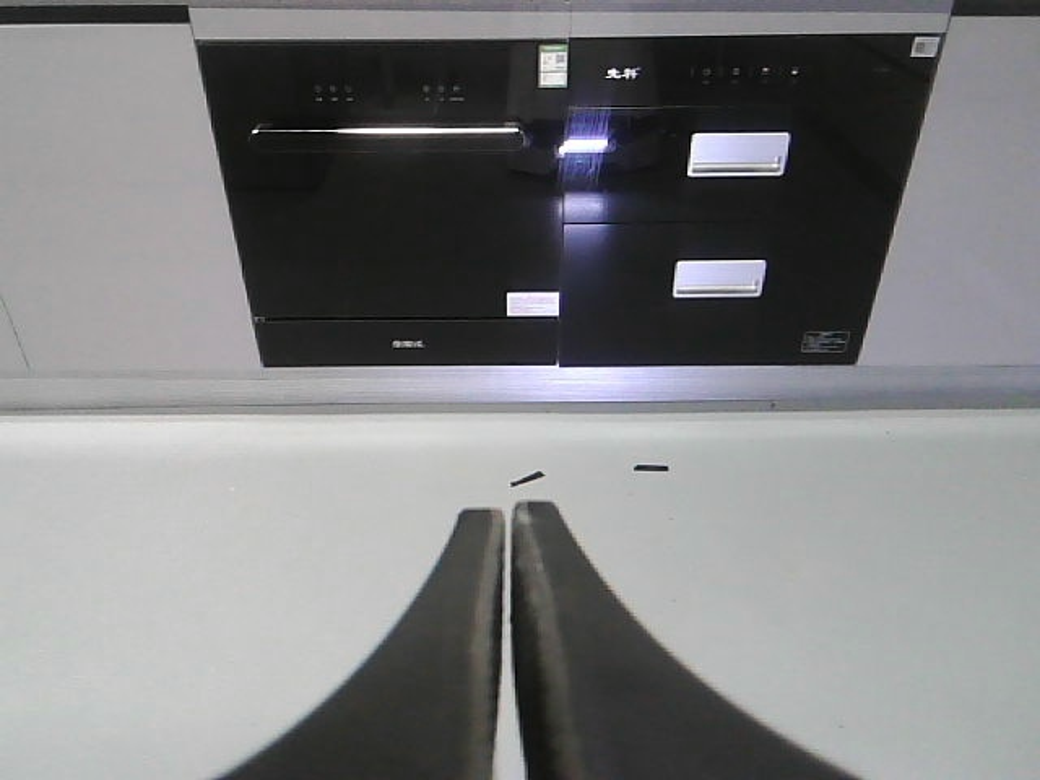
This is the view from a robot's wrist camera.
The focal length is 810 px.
The real-world width of the appliance seen at (680, 199) is close to 0.59 m.
The span of the appliance seen at (680, 199) along its longest direction is 1.13 m.
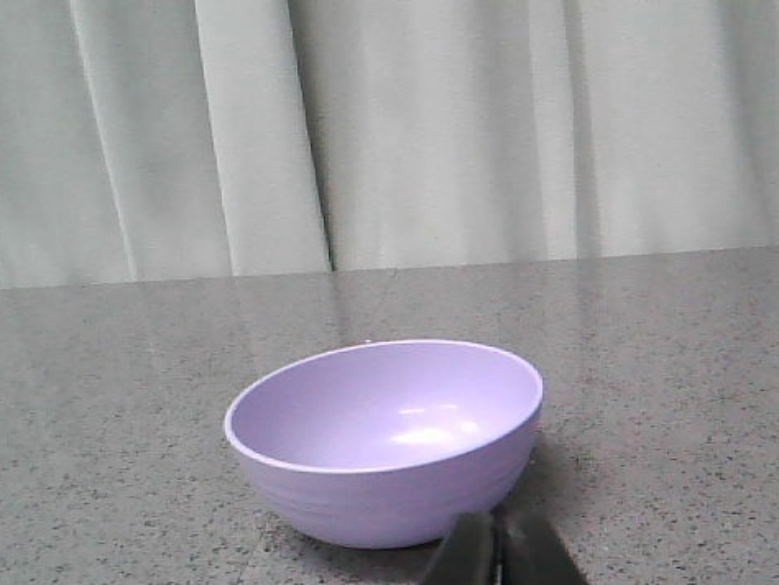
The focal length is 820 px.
The real-world width of the lavender bowl is close to 0.11 m.
